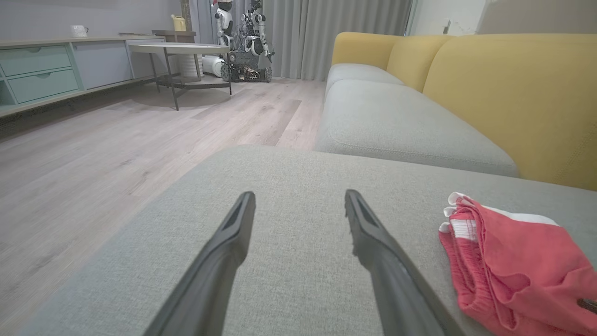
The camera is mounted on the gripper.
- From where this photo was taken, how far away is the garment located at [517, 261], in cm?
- 20.3cm
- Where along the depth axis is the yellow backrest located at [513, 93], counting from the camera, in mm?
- 706mm
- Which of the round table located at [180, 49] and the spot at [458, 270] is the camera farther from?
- the round table located at [180, 49]
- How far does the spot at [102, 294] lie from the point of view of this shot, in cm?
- 21.0cm
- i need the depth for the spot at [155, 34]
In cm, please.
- 239.1cm
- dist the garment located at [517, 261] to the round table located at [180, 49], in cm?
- 213.8cm
